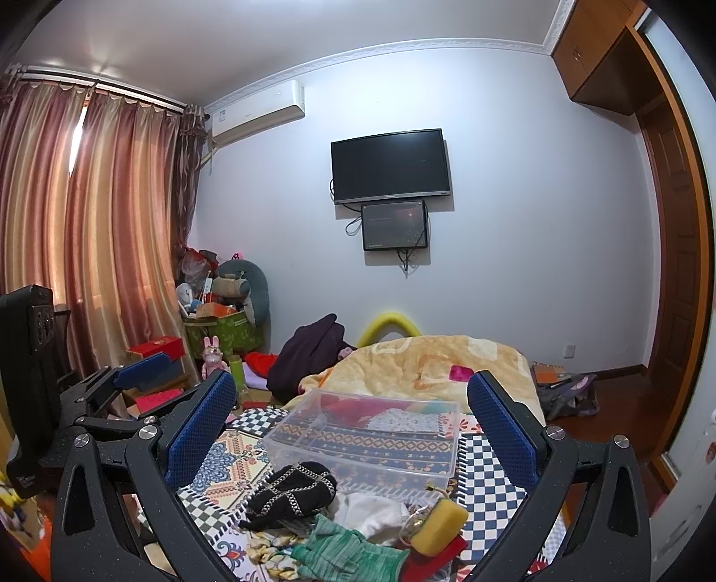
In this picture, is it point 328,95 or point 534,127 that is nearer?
point 534,127

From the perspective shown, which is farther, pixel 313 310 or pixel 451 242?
pixel 313 310

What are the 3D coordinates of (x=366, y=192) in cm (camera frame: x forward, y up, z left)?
(162.3, 64.4, -10.5)

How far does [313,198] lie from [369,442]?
1689 mm

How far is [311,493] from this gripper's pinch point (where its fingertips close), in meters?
0.23

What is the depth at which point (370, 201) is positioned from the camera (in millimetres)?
1647

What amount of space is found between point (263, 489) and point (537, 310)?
1783 millimetres

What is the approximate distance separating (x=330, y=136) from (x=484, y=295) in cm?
148.1

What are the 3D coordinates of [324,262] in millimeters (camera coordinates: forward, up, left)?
(1860, 235, 168)

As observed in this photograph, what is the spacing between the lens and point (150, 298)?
1.58 metres

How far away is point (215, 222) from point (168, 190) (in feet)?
1.70

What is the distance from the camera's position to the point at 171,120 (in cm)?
165.3

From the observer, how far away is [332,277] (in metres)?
1.86

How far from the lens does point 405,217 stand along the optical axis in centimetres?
158.0

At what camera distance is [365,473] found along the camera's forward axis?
0.29m

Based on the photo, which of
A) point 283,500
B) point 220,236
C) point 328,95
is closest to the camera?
point 283,500

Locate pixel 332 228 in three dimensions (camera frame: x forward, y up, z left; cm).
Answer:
(180.4, 45.7, 11.5)

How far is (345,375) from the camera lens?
952 millimetres

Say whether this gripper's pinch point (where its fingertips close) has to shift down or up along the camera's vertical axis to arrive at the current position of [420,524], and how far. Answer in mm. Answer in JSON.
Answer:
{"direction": "down", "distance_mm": 208}

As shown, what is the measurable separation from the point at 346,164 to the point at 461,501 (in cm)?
176.6

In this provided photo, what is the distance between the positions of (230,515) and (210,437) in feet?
1.06

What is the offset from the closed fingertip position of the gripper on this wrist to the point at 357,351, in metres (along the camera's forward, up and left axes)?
(0.979, -0.185, -0.032)

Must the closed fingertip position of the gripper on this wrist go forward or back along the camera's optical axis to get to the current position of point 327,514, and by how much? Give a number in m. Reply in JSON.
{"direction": "forward", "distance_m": 0.131}

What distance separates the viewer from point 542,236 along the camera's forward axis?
4.579ft

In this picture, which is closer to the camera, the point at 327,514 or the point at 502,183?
the point at 327,514

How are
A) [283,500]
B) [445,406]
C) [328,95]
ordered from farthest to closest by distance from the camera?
[328,95] > [445,406] > [283,500]

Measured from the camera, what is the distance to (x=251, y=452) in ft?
1.33
